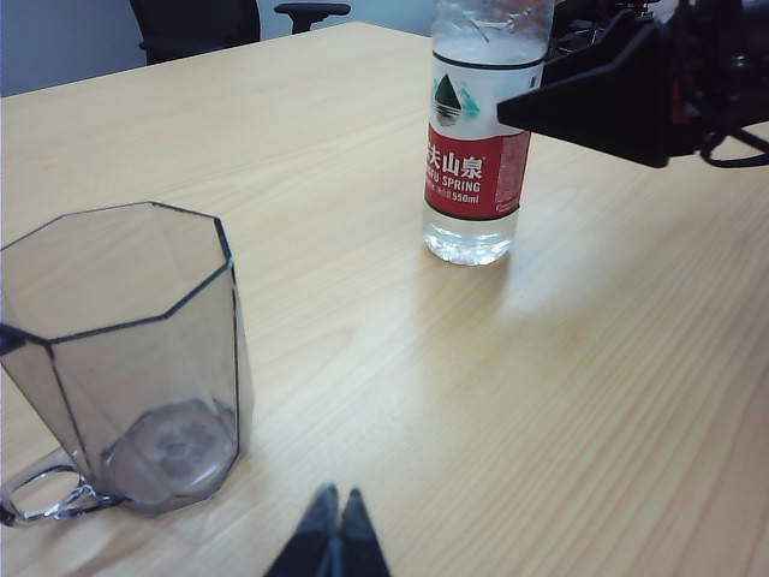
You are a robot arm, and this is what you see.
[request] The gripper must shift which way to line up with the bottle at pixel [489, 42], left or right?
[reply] right
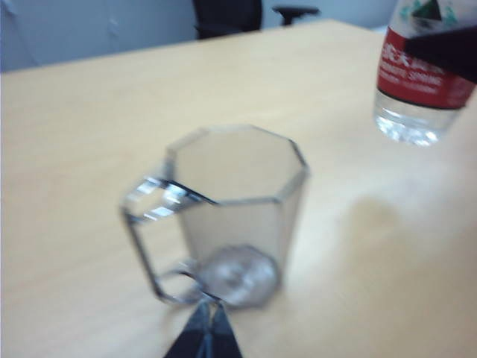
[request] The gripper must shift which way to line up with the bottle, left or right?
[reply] right
